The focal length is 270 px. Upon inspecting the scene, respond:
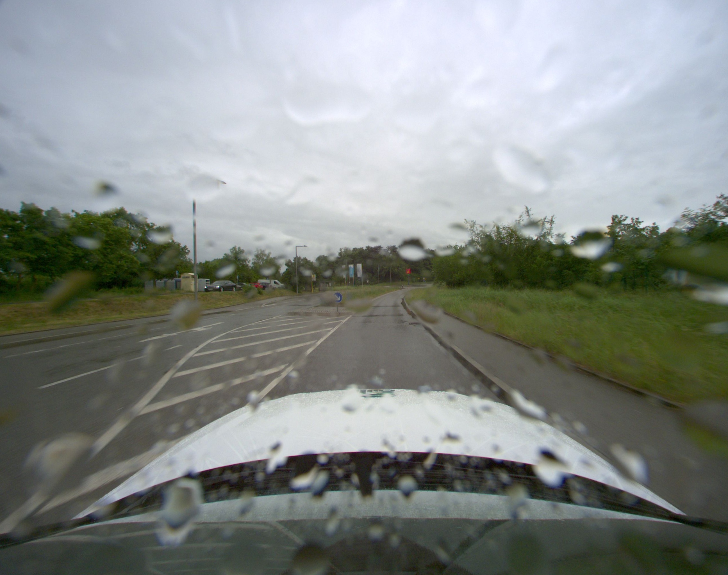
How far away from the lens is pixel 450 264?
37778 millimetres

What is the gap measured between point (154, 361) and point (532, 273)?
81.9 ft

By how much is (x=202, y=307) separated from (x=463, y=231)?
23.2m

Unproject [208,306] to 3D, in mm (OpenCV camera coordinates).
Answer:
(-11647, 1460, 19766)

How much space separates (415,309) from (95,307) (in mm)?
16221

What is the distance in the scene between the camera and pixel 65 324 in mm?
10132

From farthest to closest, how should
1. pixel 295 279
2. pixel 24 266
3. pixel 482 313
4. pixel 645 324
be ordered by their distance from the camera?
pixel 295 279 > pixel 24 266 > pixel 482 313 > pixel 645 324

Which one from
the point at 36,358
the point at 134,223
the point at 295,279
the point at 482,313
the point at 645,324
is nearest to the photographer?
the point at 645,324

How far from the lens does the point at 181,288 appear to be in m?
30.5

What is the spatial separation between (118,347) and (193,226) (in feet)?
40.1

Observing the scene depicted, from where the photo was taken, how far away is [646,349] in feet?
12.5

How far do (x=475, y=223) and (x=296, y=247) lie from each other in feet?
100

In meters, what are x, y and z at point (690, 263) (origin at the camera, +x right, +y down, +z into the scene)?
(14.86, -1.02, 12.60)

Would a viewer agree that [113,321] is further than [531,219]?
No

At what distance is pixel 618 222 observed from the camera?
82.3 feet

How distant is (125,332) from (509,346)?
12.2m

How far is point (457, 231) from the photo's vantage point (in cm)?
2697

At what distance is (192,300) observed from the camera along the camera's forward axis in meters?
19.8

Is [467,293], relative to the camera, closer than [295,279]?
Yes

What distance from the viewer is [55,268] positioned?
17241 millimetres

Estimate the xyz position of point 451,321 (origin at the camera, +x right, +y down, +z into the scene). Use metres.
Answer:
(3.11, 1.33, 10.30)

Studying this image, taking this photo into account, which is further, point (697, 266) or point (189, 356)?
point (697, 266)

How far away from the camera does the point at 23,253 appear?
15.1 metres
